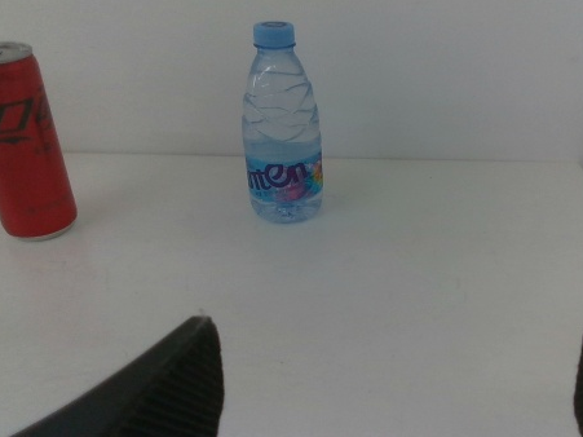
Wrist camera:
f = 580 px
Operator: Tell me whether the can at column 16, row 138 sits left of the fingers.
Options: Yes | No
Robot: Yes
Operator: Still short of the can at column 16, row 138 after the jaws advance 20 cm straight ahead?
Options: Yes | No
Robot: Yes
